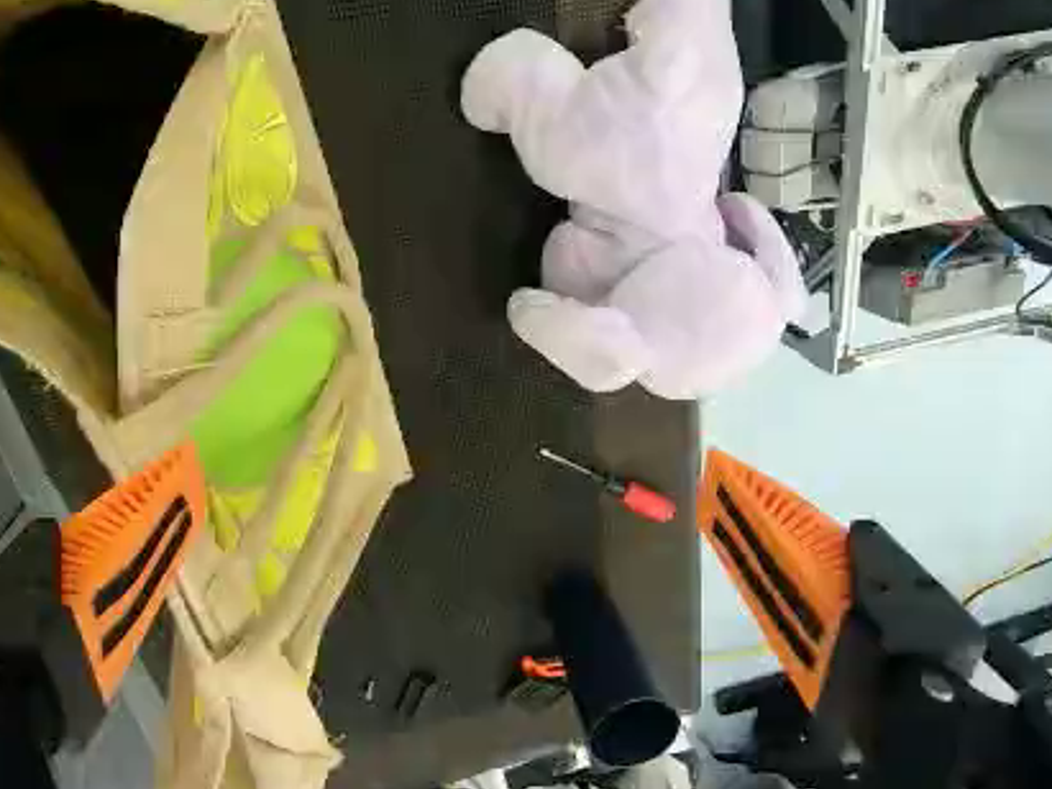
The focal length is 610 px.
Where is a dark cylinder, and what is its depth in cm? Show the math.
Location: (630, 723)
Opposite edges: (569, 688), (638, 648)
Apparent span = √((638 − 569)² + (688 − 648)²) = 80 px
True span ≈ 7.6 cm
Distance from the camera = focal length × true span / apparent span = 610 × 7.6 / 80 = 58.0 cm
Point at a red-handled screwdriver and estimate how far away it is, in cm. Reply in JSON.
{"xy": [638, 498], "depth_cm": 65.0}
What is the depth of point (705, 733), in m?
1.90
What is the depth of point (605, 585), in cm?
71.3
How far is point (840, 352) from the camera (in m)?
0.75
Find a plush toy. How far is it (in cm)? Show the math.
Location: (671, 293)
Opposite edges: (594, 65), (682, 399)
Apparent span = √((682 − 594)² + (399 − 65)²) = 345 px
True span ≈ 23.2 cm
Distance from the camera = focal length × true span / apparent span = 610 × 23.2 / 345 = 41.0 cm
